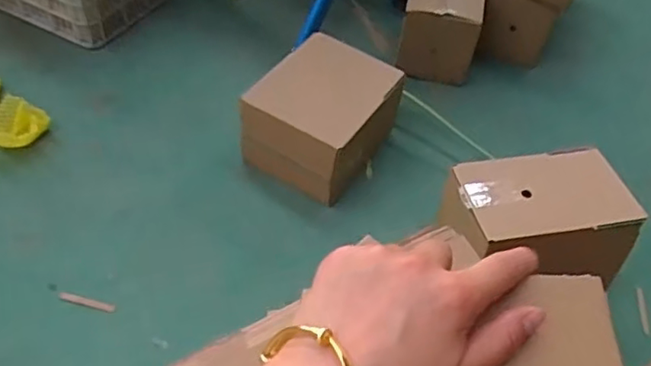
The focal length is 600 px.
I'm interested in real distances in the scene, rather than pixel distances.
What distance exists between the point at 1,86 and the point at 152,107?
31.5 cm

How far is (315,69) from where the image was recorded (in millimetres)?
1060

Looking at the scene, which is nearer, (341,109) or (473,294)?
(473,294)

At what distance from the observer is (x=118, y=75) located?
4.234ft

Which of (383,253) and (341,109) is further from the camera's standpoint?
(341,109)

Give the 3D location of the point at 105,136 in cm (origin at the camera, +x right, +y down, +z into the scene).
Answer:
(-43.5, -9.3, 118.8)

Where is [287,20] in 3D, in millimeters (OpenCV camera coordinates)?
(-85, -356, 1321)

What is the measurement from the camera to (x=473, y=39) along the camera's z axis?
1.23 metres

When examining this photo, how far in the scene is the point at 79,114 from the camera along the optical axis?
1.22 meters

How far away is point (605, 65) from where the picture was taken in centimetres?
127.2

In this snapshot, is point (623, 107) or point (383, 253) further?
point (623, 107)

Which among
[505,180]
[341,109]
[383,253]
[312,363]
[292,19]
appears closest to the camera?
[312,363]

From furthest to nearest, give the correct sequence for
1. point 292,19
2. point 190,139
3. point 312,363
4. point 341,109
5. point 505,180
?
point 292,19
point 190,139
point 341,109
point 505,180
point 312,363

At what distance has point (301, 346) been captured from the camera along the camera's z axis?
0.27 meters

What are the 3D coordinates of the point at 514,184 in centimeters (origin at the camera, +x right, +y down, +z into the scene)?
(27.7, 0.3, 88.2)

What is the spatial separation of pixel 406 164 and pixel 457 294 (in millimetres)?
941

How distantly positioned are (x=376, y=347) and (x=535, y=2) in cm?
117.2

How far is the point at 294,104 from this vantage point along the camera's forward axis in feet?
3.32

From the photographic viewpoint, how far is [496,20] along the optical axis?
131.6 cm

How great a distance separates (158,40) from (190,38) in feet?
0.24

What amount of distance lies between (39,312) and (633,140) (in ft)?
3.72

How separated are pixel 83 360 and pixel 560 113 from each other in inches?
40.89

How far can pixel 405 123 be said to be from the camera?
1.20 m
